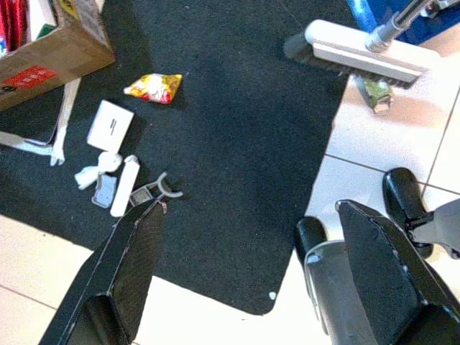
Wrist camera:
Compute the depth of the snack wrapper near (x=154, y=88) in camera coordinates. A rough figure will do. about 65 cm
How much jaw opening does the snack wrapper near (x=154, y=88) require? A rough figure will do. about 6 cm
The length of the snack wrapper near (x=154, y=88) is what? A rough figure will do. about 11 cm
